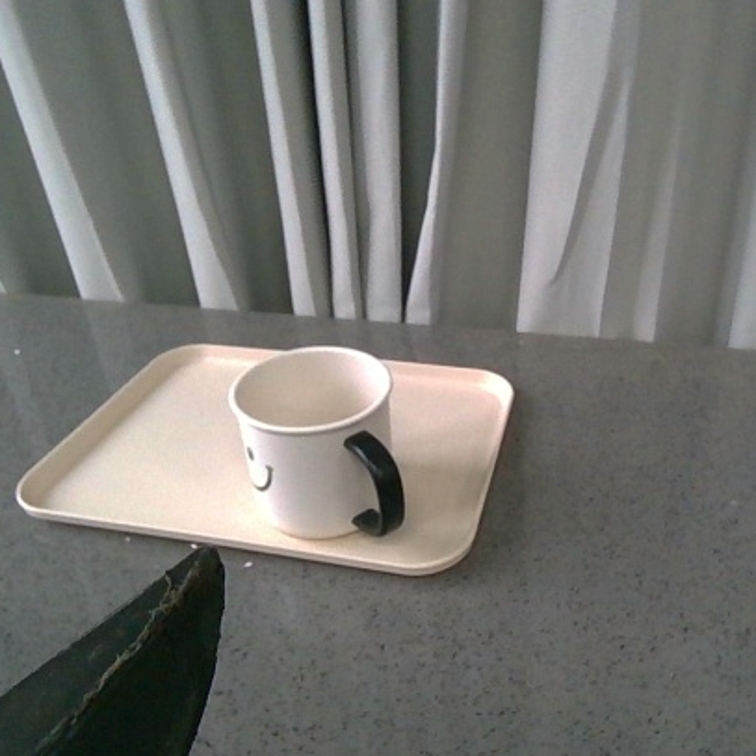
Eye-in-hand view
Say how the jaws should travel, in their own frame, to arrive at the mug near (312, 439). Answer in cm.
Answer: It's 9.4 centimetres left, 14.6 centimetres down and 26.2 centimetres forward in the gripper's frame.
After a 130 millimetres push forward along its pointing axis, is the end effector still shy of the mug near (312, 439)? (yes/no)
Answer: yes
